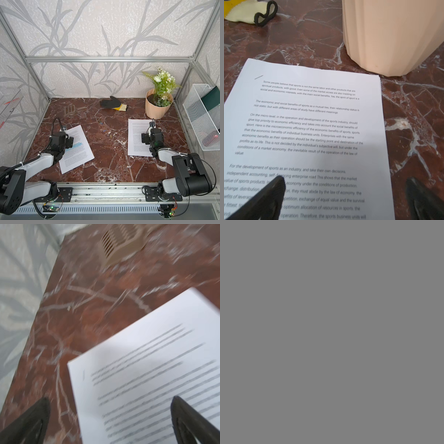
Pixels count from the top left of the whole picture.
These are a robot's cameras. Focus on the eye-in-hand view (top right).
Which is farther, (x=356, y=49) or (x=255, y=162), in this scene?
(x=356, y=49)

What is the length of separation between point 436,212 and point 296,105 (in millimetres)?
169

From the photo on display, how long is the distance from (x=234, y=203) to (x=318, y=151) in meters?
0.088

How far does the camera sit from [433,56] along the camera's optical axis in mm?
246

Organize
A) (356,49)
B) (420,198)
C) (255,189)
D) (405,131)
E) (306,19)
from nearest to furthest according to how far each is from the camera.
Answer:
(420,198) → (255,189) → (405,131) → (356,49) → (306,19)

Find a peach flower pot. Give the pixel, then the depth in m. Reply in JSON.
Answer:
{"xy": [401, 34], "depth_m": 0.139}

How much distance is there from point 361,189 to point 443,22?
0.621 feet

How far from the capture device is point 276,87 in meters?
0.191

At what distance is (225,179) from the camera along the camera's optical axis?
137mm

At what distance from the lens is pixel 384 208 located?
5.03 inches

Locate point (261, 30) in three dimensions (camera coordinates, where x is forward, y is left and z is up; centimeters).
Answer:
(24.9, 13.6, 14.0)

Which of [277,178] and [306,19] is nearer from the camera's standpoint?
[277,178]

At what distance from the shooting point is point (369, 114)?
17.8 centimetres

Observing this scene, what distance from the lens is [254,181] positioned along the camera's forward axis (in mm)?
136

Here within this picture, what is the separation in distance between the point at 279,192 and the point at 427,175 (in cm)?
16.4

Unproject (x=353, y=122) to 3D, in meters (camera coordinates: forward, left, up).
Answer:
(0.171, -0.028, -0.017)

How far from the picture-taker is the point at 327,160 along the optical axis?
14.9 cm

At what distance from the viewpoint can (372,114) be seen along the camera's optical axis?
17.8 centimetres
